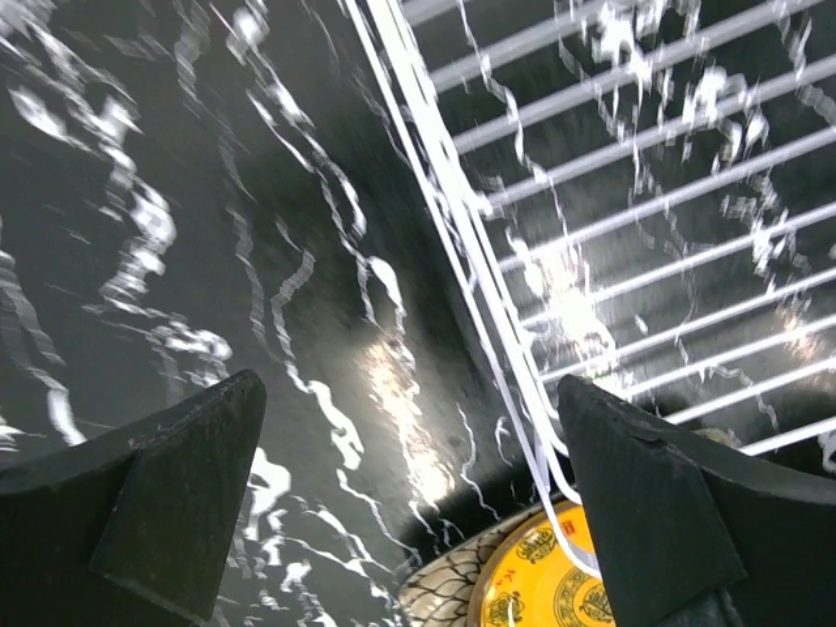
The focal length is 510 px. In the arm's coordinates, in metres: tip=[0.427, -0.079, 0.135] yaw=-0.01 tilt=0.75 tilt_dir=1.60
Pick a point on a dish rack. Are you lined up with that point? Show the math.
Dish rack: pixel (532, 297)
Spot straight below the gripper: (423, 328)
Offset right in the image ≈ 0.055 m
Offset up in the image ≈ 0.018 m
Image right, in the arm's axes = (cos(yaw), sin(yaw)) = (cos(-0.01), sin(-0.01)) = (1.000, -0.010)
Image up, in the arm's axes = (-sin(yaw), cos(yaw)) = (0.010, 1.000)
Move = offset right × image right + offset up × image up = 0.055 × (1.000, -0.010) + 0.018 × (0.010, 1.000) = (0.055, 0.017) m
Target = tip + move = (0.427, -0.079) + (0.055, 0.017) = (0.482, -0.062) m
Distance to move = √(0.055² + 0.017²) = 0.058 m
Lined up (within 0.02 m)? 0.058 ≥ 0.02, so no
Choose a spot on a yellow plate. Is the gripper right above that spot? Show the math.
Yellow plate: pixel (529, 587)
Spot straight below the gripper: (423, 328)
Offset right in the image ≈ 0.058 m
Offset up in the image ≈ -0.136 m
Image right, in the arm's axes = (cos(yaw), sin(yaw)) = (cos(-0.01), sin(-0.01)) = (1.000, -0.010)
Image up, in the arm's axes = (-sin(yaw), cos(yaw)) = (0.010, 1.000)
Move = offset right × image right + offset up × image up = 0.058 × (1.000, -0.010) + (-0.136) × (0.010, 1.000) = (0.057, -0.137) m
Target = tip + move = (0.427, -0.079) + (0.057, -0.137) = (0.484, -0.216) m
Distance to move = √(0.057² + (-0.137)²) = 0.148 m
Lined up (within 0.02 m)? 0.148 ≥ 0.02, so no
